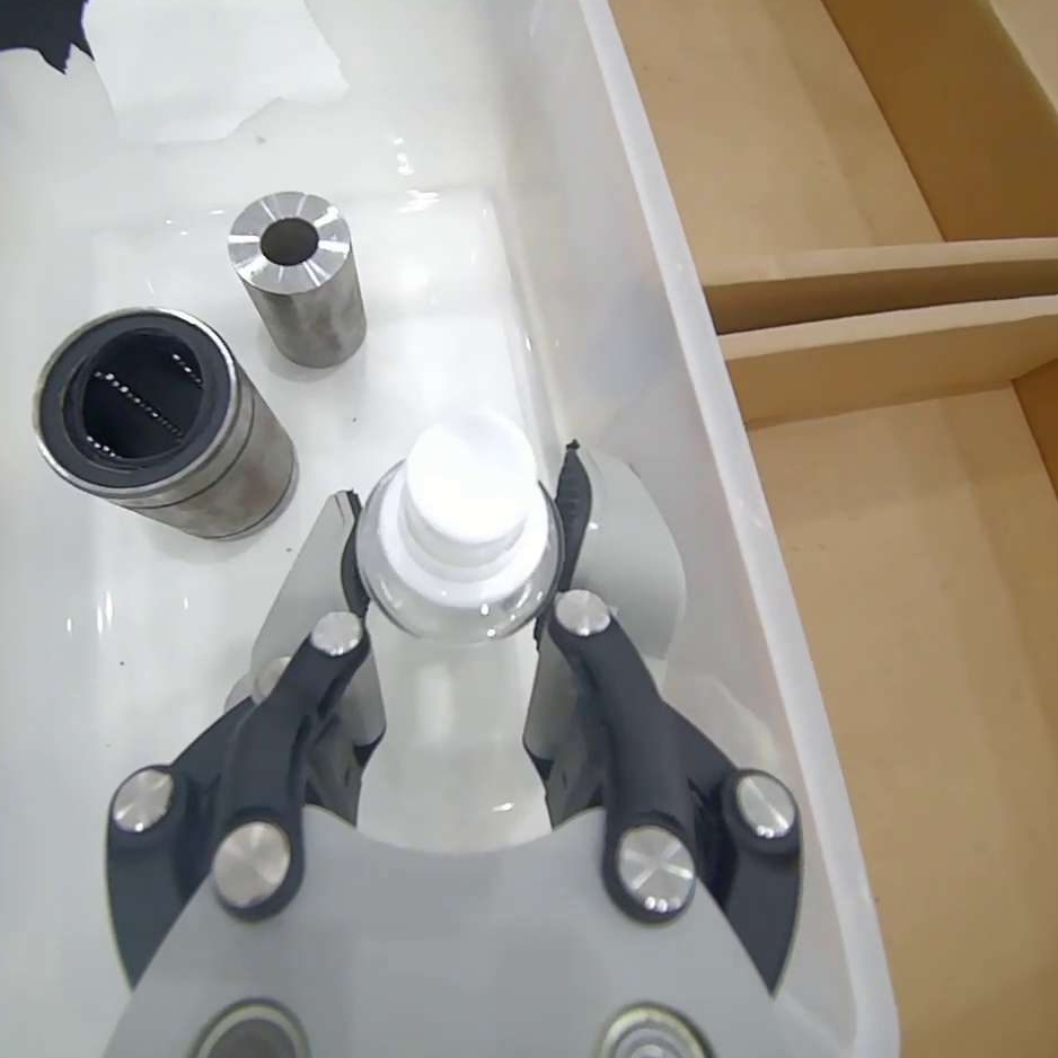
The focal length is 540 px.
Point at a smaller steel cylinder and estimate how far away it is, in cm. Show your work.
Location: (302, 275)
Edge pixels: (265, 196), (348, 357)
Size in the image = sqrt((348 - 265)^2 + (357 - 196)^2) = 181 px
Actual size: about 5.9 cm
Depth = focal length * actual size / size in the image = 540 * 5.9 / 181 = 17.6 cm
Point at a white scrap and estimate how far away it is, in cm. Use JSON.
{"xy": [206, 54], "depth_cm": 16.2}
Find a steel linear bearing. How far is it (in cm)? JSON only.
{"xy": [165, 424], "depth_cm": 17.6}
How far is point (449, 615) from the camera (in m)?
0.09
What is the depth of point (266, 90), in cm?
17.8
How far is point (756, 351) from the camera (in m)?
0.15
